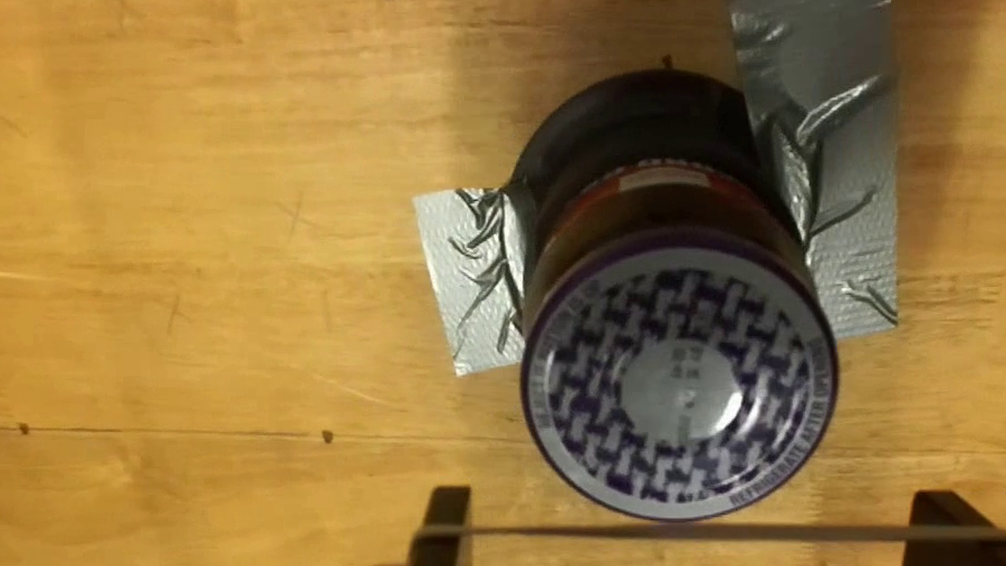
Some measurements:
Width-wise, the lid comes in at 6.4cm.
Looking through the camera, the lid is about 16.8cm away.
